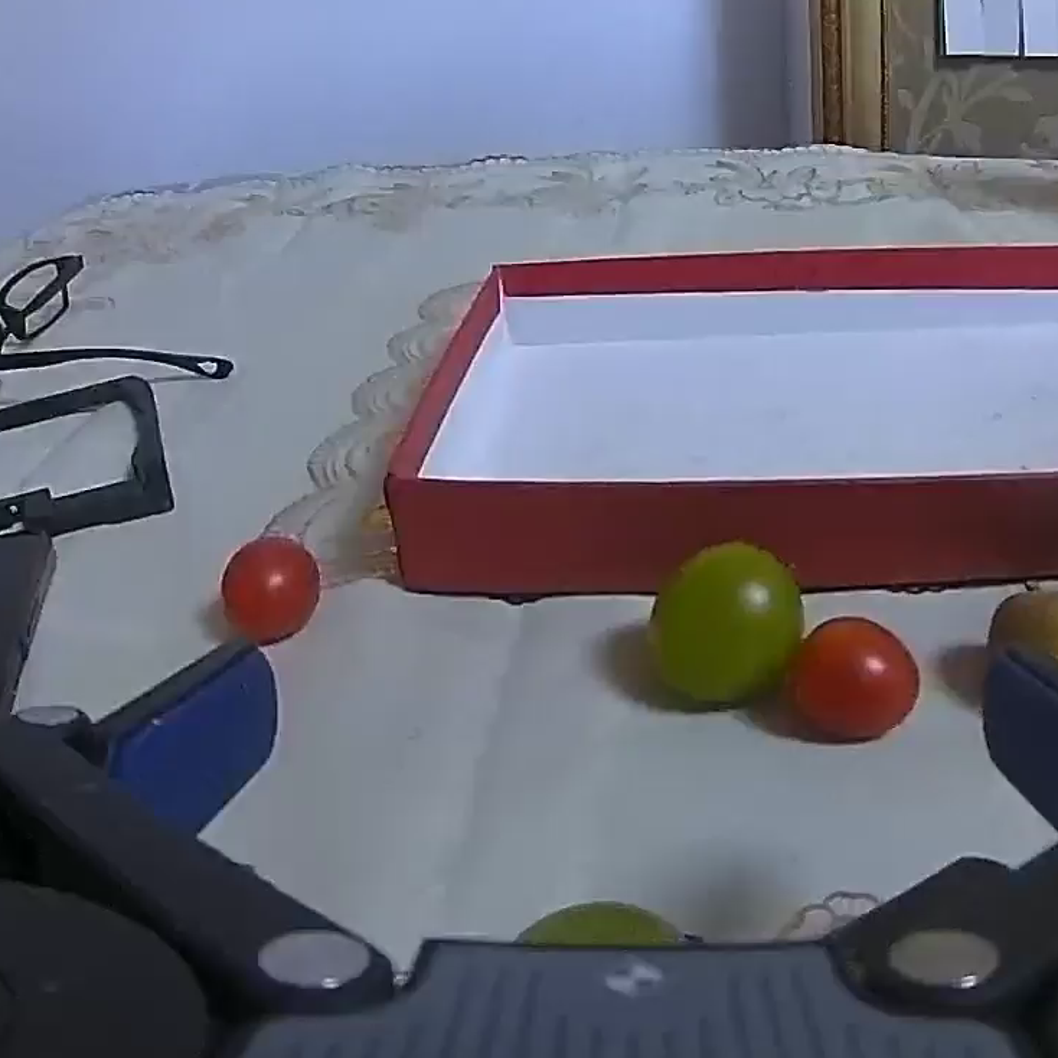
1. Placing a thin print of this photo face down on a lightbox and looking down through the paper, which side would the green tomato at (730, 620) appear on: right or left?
left
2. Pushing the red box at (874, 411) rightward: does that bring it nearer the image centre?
no
